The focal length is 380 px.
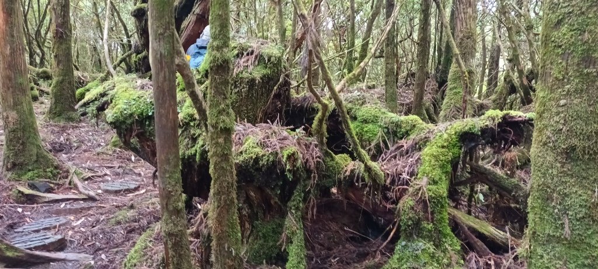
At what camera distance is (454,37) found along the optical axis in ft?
26.0

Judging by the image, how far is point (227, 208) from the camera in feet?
9.66

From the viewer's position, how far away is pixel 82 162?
327 inches

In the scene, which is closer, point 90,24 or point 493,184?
point 493,184

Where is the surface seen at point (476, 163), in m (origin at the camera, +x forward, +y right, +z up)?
(4.47, 2.11, -0.34)

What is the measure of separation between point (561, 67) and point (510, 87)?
633 cm

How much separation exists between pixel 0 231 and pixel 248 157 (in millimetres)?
4406

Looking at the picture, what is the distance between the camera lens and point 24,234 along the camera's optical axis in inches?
211

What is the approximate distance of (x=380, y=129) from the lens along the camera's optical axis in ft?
16.0

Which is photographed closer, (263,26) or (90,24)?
(263,26)

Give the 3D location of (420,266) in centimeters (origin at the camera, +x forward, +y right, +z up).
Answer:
(355, 114, -125)

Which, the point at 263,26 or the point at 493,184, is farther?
the point at 263,26

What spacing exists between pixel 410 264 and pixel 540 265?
1.07 m

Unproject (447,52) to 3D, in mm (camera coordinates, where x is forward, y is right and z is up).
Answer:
(8438, 3324, 1835)

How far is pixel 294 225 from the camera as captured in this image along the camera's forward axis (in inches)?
149

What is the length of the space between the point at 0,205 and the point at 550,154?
7.51 m

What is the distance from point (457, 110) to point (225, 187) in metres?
4.80

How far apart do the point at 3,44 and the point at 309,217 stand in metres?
6.62

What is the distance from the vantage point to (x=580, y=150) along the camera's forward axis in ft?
8.80

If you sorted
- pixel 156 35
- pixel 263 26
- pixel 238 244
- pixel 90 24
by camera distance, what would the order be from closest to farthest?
pixel 156 35 < pixel 238 244 < pixel 263 26 < pixel 90 24

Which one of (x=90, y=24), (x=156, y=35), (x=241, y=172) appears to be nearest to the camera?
(x=156, y=35)

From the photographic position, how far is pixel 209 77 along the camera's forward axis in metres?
2.77

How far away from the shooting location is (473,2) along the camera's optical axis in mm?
6168
